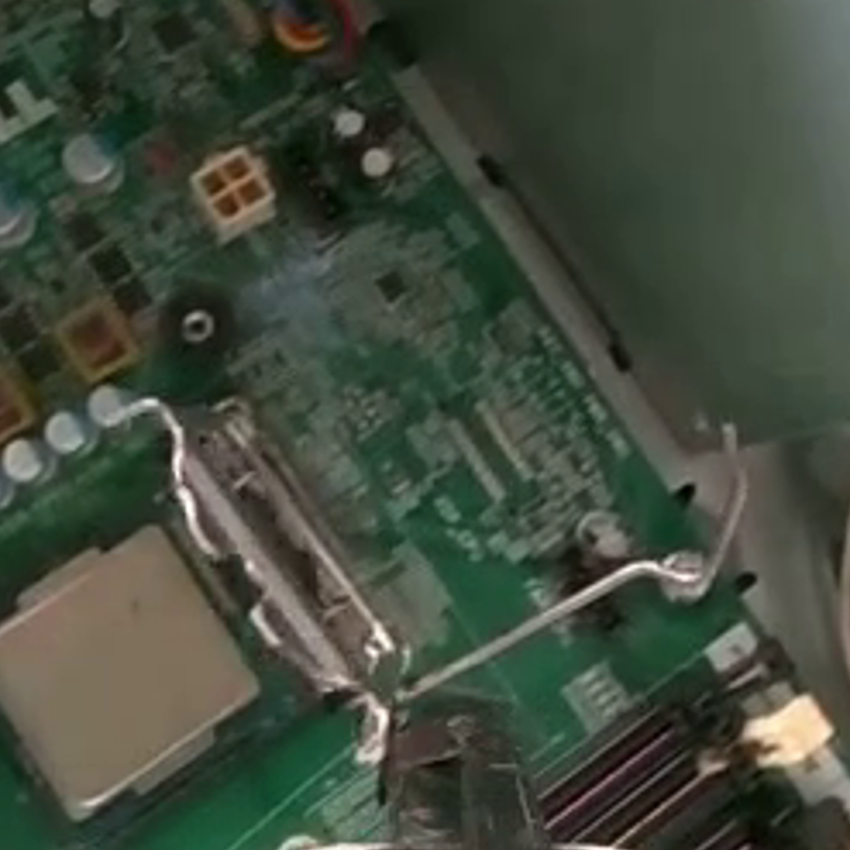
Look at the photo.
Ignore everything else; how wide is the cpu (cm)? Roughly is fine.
3 cm

